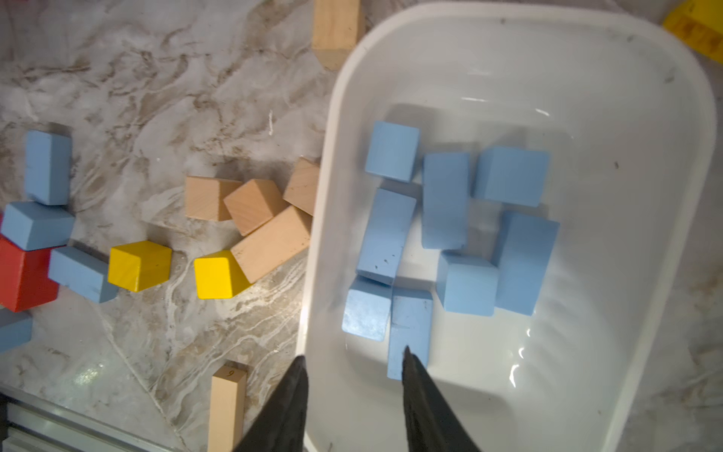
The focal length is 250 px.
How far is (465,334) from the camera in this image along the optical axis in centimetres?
19.0

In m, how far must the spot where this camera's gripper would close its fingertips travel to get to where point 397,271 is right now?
0.09

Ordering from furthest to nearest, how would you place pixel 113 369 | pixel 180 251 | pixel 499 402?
pixel 113 369
pixel 180 251
pixel 499 402

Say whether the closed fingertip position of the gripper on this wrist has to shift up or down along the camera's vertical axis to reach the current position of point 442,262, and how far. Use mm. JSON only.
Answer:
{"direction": "up", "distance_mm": 27}

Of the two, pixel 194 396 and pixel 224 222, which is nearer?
pixel 224 222

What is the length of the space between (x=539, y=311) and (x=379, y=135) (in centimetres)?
15.7

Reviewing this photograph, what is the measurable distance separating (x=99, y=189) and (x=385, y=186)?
0.27 metres

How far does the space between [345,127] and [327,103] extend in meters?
0.07

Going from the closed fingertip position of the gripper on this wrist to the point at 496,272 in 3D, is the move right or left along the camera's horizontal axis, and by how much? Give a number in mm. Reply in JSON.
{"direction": "right", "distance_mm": 85}

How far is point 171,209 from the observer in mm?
226

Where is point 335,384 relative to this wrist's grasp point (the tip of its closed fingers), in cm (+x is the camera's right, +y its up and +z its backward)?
(-1.6, -5.7, -8.8)

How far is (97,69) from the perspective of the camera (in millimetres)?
224

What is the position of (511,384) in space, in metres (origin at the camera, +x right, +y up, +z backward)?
(0.114, -0.110, -0.187)

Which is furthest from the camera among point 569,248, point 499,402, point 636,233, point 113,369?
point 113,369

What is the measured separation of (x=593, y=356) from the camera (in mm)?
136

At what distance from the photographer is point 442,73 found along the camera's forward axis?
15.6 cm

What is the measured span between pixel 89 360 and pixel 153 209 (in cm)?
17.3

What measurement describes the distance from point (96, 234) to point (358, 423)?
0.940 feet

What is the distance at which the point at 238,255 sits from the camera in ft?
0.61

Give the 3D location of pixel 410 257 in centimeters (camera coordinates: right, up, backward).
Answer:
(4.0, -2.3, -18.9)

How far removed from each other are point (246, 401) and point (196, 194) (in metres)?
0.18

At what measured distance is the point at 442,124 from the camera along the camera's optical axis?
6.97 inches

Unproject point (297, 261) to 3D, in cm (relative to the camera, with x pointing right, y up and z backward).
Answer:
(-4.9, -2.8, -21.0)

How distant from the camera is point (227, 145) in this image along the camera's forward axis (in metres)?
0.21

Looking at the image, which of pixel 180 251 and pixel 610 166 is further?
pixel 180 251

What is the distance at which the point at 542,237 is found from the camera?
16.0cm

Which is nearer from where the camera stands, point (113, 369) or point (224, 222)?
point (224, 222)
